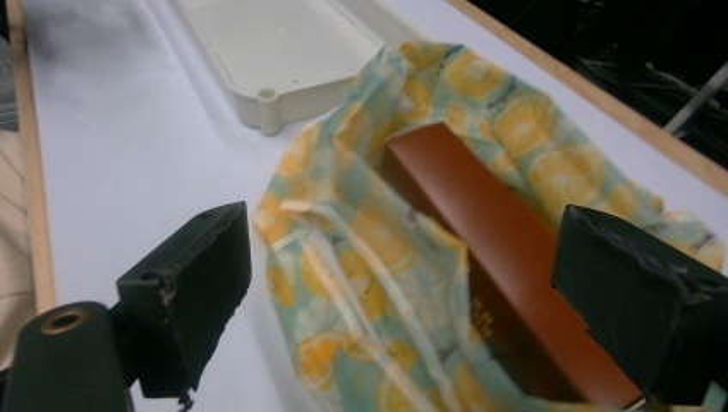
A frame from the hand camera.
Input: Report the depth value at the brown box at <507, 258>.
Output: roughly 19.8 centimetres
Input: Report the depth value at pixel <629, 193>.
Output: roughly 21.1 centimetres
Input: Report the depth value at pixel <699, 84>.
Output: roughly 175.3 centimetres
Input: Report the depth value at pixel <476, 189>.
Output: roughly 22.6 centimetres
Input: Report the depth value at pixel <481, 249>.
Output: roughly 20.0 centimetres
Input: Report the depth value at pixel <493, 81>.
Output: roughly 29.0 centimetres
